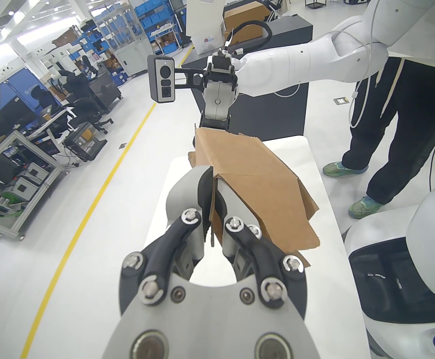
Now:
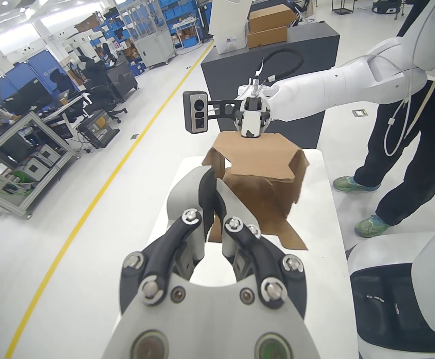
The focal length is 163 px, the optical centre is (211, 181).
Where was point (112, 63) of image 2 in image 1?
[93, 75]
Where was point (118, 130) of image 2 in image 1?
[105, 140]
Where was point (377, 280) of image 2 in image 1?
[376, 258]
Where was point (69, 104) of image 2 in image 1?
[53, 119]
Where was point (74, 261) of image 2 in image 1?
[72, 278]
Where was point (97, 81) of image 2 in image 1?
[80, 94]
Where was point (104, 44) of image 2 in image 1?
[83, 57]
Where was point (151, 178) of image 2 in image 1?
[143, 185]
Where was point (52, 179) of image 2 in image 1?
[42, 197]
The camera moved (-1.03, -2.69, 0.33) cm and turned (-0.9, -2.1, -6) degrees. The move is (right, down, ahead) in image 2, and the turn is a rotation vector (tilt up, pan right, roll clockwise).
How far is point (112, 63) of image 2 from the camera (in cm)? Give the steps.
Same point in image 1: (93, 75)
Lens distortion: too large to triangulate
Depth ≈ 390.6 cm
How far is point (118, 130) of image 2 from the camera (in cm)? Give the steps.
Same point in image 1: (105, 140)
Lens distortion: small
With the camera's turn undone = (105, 140) rotated by (0.9, 2.1, 6) degrees = (118, 128)
Shift in y = 128 − 130 = -2 px, too small to triangulate
Depth ≈ 280.3 cm
